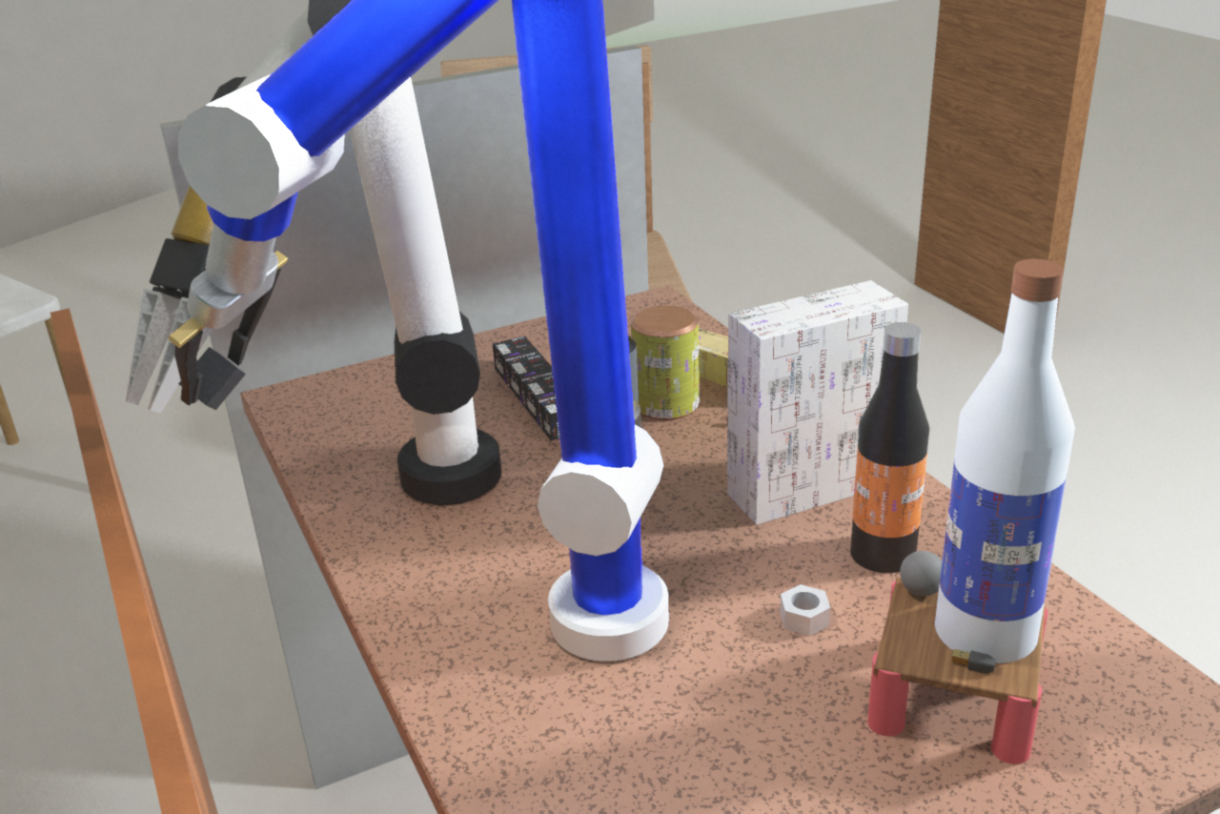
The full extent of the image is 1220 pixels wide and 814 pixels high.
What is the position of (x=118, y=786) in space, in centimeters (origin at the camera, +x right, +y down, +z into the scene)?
(-77.5, 59.9, 190.2)

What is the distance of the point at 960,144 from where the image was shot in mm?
3072

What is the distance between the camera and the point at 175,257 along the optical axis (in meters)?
1.163

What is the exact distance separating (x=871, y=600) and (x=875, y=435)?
5.87 inches

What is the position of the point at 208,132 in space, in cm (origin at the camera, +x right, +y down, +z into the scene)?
(-26.3, -18.0, 79.0)

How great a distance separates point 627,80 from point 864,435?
2.424 feet

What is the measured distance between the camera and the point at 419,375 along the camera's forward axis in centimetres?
114.6

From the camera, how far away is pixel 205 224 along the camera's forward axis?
1.149 m

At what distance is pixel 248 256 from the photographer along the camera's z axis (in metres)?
0.895

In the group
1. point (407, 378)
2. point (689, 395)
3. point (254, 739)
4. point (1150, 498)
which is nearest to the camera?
point (407, 378)

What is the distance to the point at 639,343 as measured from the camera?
130.7 centimetres

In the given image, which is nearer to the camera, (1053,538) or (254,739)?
(1053,538)

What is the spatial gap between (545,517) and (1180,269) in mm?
3001

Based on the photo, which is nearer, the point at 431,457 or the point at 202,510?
the point at 431,457

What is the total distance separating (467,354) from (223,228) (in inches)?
12.74

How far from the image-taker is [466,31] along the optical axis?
5343mm

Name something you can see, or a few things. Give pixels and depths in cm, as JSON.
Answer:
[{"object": "block", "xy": [216, 377], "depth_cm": 104.5}, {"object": "ball", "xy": [921, 573], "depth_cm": 94.4}]

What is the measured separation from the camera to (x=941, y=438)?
2686mm
